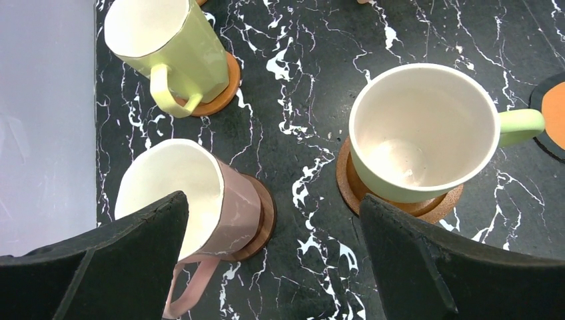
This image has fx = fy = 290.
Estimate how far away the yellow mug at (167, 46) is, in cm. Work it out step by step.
True size ≈ 7.5 cm
Endpoints: (138, 71), (204, 16)
Size in the image = sqrt((204 - 138)^2 + (71 - 16)^2) = 86 px
Depth = focal length * true size / size in the image = 290 * 7.5 / 86 = 25.3 cm
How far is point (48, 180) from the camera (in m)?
0.343
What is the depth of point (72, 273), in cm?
6.6
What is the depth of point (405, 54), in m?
0.298
